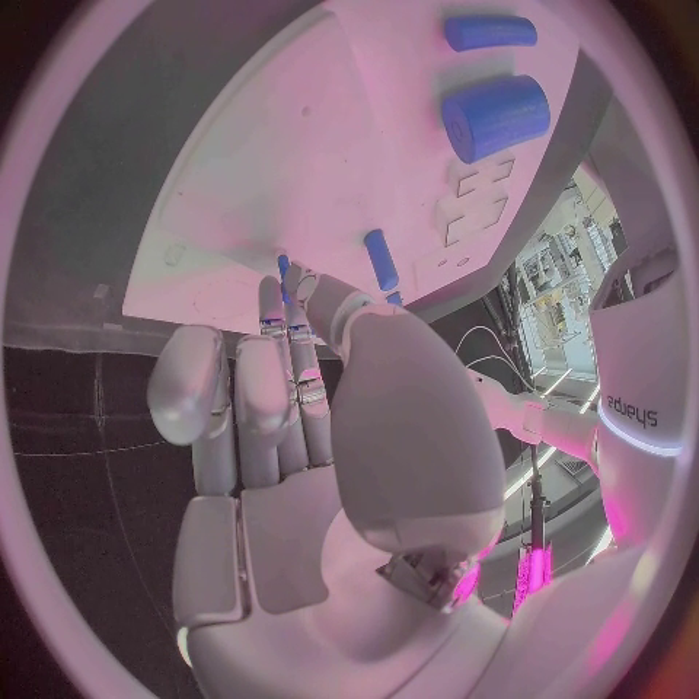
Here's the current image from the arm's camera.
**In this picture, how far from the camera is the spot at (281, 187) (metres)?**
0.098 meters.

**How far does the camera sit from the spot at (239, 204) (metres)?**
0.096 meters.

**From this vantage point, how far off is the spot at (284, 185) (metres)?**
0.098 meters.

